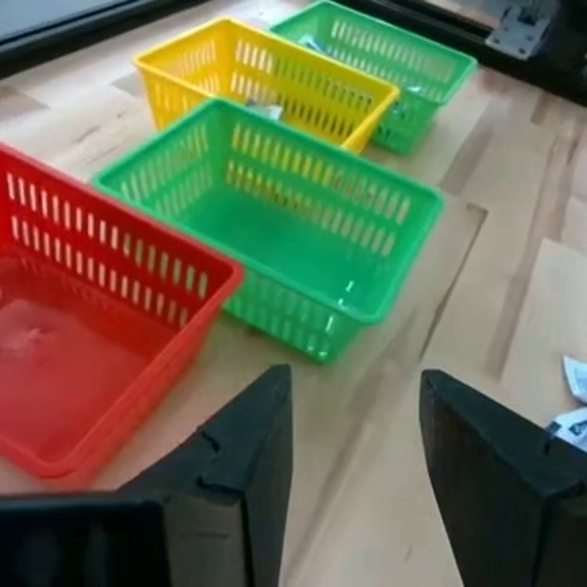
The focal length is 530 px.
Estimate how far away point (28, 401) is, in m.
0.281
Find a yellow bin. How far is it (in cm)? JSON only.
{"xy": [229, 59], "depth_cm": 51.2}
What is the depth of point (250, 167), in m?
0.414
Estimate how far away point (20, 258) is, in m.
0.337
